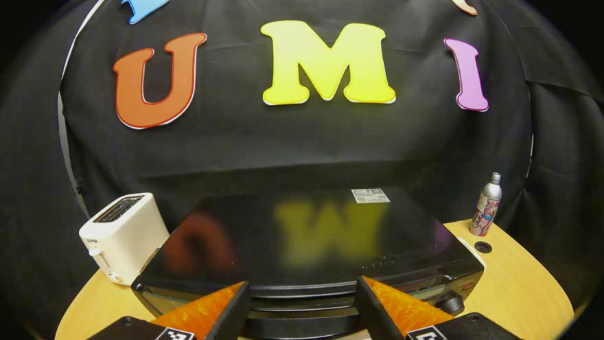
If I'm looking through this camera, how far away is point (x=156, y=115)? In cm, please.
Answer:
around 45.5 centimetres
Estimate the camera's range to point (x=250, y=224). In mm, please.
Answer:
around 217 millimetres
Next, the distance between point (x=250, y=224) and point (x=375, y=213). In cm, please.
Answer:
around 13.6 centimetres
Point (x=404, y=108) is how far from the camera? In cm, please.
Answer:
around 49.2 centimetres
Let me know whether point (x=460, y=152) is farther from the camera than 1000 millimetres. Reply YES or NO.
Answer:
NO
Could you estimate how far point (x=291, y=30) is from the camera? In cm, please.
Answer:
around 44.1 centimetres
